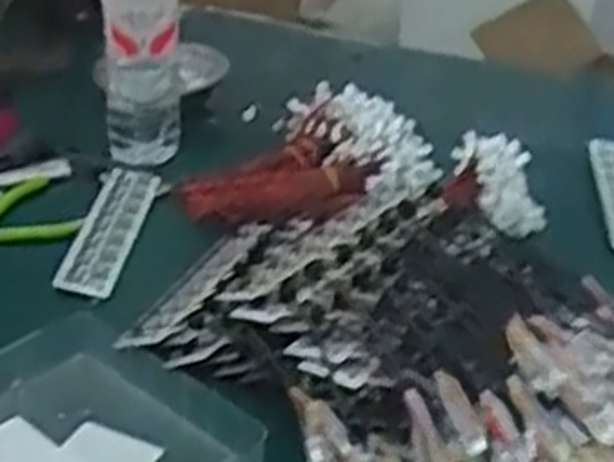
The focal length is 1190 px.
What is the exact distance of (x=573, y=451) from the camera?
666 mm

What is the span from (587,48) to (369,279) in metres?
1.455

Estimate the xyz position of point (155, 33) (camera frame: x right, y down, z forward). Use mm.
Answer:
(-125, -162, 972)

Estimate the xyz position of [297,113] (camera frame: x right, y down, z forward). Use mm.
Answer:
(-9, -103, 1050)

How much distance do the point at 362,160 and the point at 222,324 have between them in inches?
9.43

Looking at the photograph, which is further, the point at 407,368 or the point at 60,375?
the point at 60,375

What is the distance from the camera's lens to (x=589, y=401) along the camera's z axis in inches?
27.40

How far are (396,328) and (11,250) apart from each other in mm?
347

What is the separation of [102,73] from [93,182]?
0.349 ft

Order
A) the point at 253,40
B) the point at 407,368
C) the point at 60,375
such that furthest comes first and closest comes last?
1. the point at 253,40
2. the point at 60,375
3. the point at 407,368

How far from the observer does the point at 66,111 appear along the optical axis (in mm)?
1076

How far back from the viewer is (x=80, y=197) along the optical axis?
38.93 inches

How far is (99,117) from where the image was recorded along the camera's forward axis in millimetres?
1075

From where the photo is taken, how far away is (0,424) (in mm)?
734

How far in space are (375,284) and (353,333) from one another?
4.9 cm

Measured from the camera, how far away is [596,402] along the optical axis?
2.289 feet

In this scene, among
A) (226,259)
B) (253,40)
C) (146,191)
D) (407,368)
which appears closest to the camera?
(407,368)

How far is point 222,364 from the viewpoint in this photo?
0.780 metres

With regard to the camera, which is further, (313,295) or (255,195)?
(255,195)

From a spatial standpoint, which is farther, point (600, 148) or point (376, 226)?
point (600, 148)

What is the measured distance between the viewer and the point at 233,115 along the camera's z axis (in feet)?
3.590

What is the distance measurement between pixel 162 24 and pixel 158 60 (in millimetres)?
31

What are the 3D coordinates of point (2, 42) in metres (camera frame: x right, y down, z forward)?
(-0.302, -0.187, 1.163)
